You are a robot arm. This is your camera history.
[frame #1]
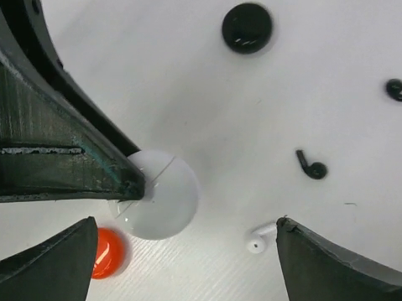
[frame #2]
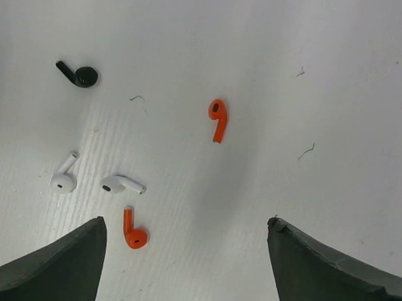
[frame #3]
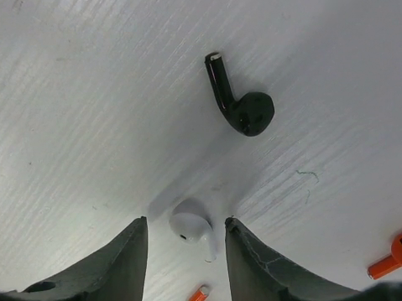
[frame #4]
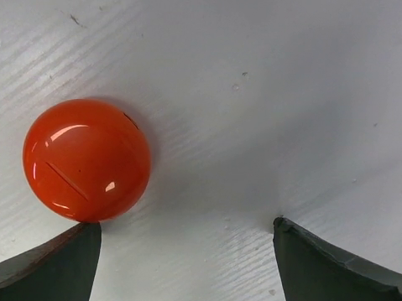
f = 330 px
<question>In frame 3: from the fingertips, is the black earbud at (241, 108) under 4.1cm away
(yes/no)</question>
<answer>No</answer>
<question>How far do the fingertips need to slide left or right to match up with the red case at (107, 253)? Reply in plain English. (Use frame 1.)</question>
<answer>7.6cm left, roughly.</answer>
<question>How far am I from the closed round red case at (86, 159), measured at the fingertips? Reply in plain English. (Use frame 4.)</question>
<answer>Something like 5.3cm.</answer>
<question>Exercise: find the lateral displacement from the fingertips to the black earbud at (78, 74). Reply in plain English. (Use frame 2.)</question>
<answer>Maybe 8.0cm left.</answer>
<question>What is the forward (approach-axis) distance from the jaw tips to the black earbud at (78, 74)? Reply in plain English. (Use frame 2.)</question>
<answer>About 13.3cm along the axis.</answer>
